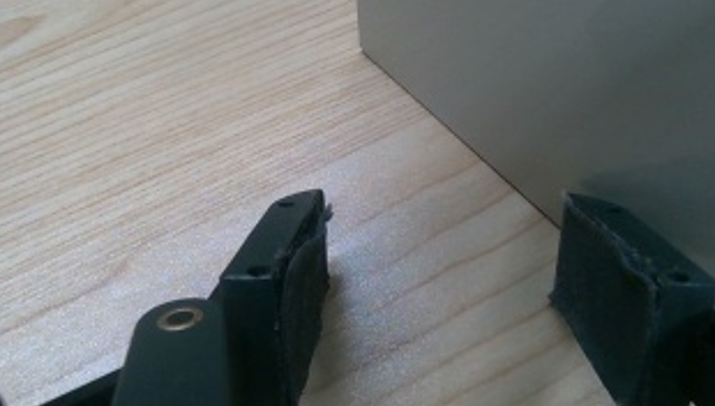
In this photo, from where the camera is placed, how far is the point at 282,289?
0.070 meters

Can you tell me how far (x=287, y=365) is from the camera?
71mm

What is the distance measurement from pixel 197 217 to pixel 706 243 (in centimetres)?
10.2

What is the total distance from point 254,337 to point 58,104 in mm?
106

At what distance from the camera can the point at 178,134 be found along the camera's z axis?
0.133 meters

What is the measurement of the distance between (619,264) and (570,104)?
2.8 centimetres

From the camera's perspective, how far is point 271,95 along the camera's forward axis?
0.139 m

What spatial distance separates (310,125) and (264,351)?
0.076m

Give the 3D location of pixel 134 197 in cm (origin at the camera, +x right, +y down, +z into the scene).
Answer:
(-5.3, -0.1, 12.3)

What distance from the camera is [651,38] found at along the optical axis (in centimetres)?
6.4

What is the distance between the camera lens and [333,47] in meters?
0.148

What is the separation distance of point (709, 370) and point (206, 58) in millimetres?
139

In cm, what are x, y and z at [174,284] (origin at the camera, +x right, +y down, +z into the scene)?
(-4.0, 1.8, 11.1)

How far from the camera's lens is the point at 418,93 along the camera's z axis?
133 mm

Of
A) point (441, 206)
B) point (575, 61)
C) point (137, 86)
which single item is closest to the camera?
point (575, 61)

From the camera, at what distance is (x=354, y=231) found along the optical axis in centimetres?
11.6

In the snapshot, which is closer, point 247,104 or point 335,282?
point 335,282

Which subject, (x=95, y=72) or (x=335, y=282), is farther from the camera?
(x=95, y=72)

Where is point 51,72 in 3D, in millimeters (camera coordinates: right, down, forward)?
(-86, -37, 146)

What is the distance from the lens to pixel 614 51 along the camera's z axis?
2.74 inches

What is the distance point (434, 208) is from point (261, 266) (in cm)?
5.8

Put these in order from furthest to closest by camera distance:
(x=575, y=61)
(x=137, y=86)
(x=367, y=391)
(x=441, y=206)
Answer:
(x=137, y=86) > (x=441, y=206) > (x=367, y=391) > (x=575, y=61)

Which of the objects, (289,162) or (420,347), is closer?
(420,347)
